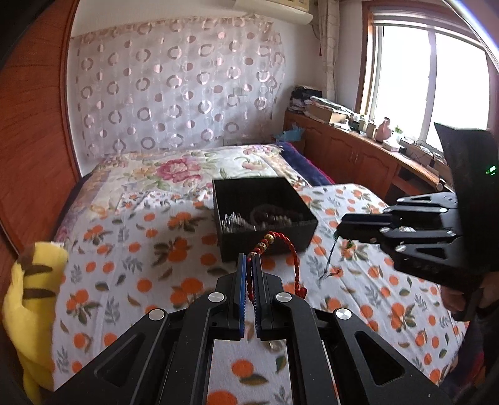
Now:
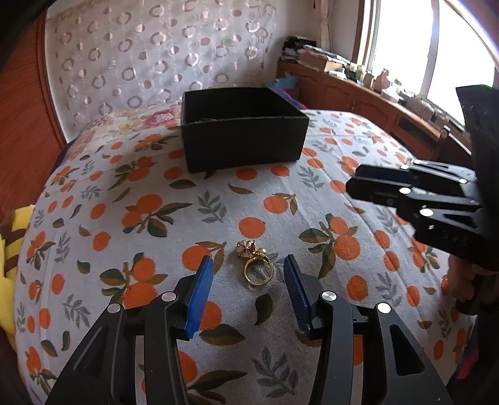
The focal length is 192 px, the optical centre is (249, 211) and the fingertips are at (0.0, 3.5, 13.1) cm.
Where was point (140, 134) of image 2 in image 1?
[171, 209]
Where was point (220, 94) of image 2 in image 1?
[243, 184]
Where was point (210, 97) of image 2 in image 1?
[234, 185]
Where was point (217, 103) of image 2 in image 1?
[241, 192]
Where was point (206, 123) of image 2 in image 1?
[240, 233]
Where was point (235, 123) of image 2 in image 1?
[262, 233]
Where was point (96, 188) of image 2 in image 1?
[137, 261]
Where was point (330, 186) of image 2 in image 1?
[330, 272]
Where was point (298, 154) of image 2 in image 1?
[307, 244]
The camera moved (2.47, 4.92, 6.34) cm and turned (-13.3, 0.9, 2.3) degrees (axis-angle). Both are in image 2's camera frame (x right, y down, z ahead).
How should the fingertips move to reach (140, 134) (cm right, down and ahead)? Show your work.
Same point in image 1: (171, 209)
Lens distortion: too large to triangulate
Depth ≈ 25.0 cm
Right of the camera ≈ -17.2 cm
Down from the camera ≈ -12.2 cm
From the fingertips = (right, down, depth) - fingertips = (-17.2, -12.2, 25.0) - (0.0, 3.5, 13.1) = (-17.2, -15.7, 11.9) cm
Between the fingers? no
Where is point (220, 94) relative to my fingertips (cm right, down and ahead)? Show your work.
Same point in image 1: (243, 184)
Lens distortion: too large to triangulate
Depth ≈ 23.7 cm
Right of the camera ≈ -4.1 cm
Down from the camera ≈ -16.9 cm
From the fingertips = (right, down, depth) - fingertips = (-4.1, -16.9, 23.7) - (0.0, 3.5, 13.1) = (-4.1, -20.4, 10.6) cm
Between the fingers? no
